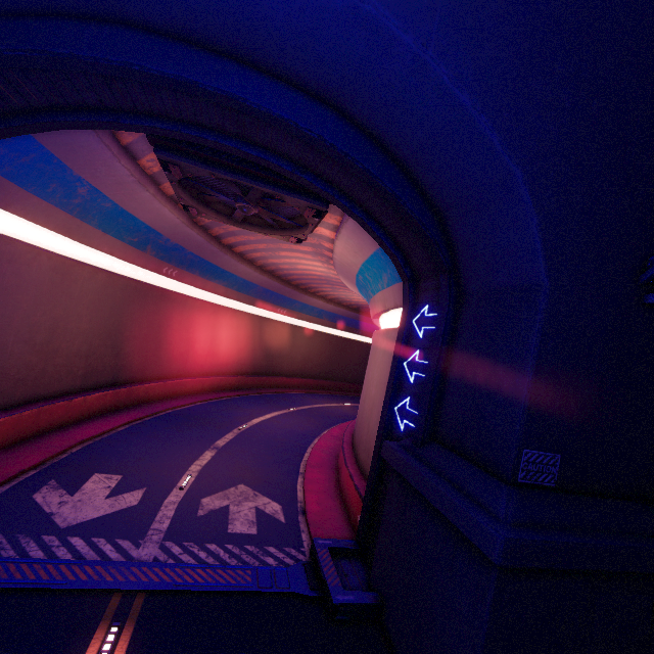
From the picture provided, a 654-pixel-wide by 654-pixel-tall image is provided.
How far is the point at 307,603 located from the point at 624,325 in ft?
31.9

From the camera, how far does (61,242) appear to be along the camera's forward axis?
1395 cm

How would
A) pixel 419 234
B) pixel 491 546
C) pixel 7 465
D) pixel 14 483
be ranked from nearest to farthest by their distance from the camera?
pixel 491 546
pixel 419 234
pixel 14 483
pixel 7 465

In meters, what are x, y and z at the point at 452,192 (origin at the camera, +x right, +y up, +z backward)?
(2.89, 3.10, -7.55)

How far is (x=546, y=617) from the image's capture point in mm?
5691

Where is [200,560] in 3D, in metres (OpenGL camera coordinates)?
(-3.45, -6.38, -8.93)

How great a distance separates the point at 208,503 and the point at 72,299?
11.0 m

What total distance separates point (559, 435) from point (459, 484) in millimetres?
2133

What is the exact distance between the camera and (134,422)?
18.0 metres

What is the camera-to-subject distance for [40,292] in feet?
42.8

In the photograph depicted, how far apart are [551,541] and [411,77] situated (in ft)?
27.7

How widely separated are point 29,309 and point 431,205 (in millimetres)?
15046

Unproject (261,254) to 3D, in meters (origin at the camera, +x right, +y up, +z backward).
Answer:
(-4.99, 5.45, -24.75)

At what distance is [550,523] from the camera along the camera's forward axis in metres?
5.75

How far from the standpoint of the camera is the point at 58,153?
10.1 m

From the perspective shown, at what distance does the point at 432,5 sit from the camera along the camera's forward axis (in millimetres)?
5508

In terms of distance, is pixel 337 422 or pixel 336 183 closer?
pixel 336 183

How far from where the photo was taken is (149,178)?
13.2 meters

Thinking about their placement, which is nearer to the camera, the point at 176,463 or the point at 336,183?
the point at 336,183

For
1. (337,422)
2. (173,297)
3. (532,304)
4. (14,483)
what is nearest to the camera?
(532,304)

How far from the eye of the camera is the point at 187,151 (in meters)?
9.73

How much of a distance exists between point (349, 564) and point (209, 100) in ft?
42.3
